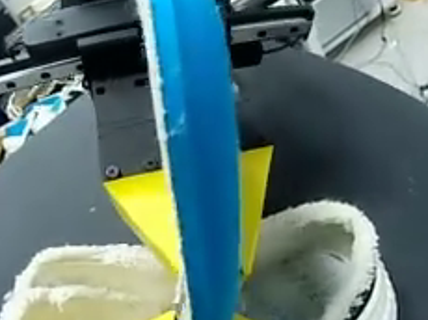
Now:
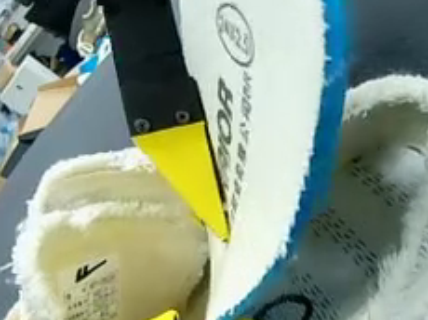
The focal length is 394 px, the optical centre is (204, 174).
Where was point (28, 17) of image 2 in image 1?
out of view
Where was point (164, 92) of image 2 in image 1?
moved
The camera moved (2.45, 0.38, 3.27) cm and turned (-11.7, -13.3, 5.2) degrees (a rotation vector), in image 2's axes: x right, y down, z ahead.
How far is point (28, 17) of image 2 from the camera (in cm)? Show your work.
Same point in image 1: out of view, so can't triangulate
Estimated depth ≈ 297.9 cm
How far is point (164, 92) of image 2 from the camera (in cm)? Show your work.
Same point in image 1: it moved, so can't triangulate
Estimated depth ≈ 11.6 cm
